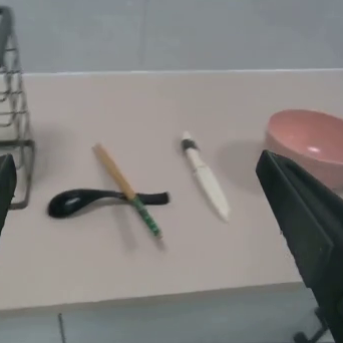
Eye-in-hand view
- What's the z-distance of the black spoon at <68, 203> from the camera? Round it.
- 0.39 meters.
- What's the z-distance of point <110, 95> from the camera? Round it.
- 0.70 meters.
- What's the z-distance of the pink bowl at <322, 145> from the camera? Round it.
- 0.58 meters.
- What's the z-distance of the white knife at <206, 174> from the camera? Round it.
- 0.50 meters.
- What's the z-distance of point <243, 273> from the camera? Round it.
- 0.38 meters.
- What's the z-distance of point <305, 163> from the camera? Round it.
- 0.47 meters.
